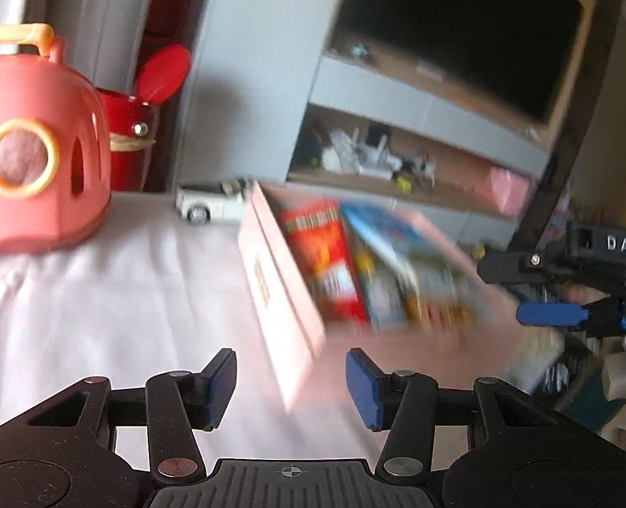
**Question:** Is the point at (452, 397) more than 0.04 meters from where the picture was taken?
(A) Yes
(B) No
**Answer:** A

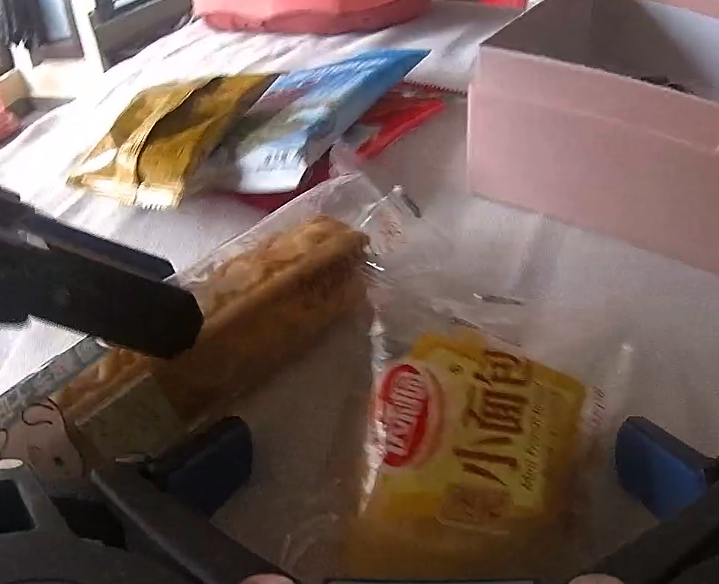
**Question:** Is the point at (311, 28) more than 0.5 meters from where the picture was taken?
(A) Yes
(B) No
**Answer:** B

